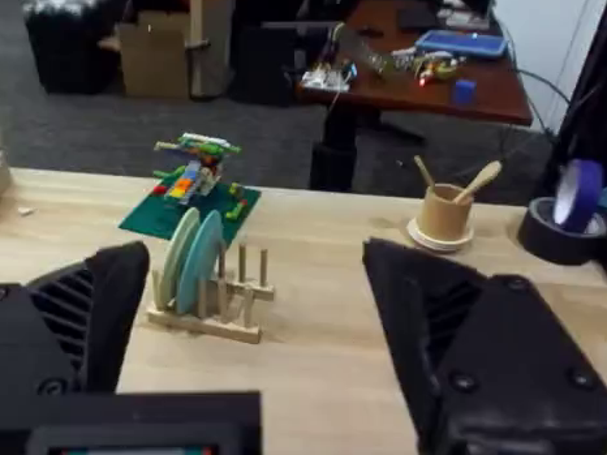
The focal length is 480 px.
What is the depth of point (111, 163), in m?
2.587
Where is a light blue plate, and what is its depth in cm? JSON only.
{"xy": [202, 254], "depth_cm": 47.9}
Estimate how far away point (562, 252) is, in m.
0.620
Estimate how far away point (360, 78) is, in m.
1.517
